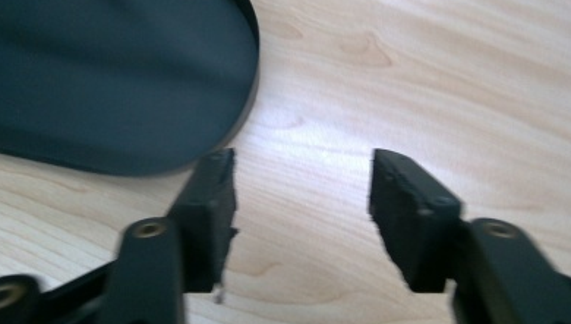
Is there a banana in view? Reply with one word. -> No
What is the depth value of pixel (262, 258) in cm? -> 21.1 cm.
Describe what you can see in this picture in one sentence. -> The two dark fingers of my gripper are open above a light wood-grain surface, with part of a dark, round-cornered object like a tray at the upper left.
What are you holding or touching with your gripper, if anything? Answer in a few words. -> Nothing between the fingers.
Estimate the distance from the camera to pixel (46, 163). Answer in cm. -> 20.6 cm.
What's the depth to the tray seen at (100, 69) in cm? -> 21.3 cm.
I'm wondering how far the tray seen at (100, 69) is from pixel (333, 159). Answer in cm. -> 17.1 cm.
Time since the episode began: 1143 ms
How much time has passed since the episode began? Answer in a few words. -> 1143 ms
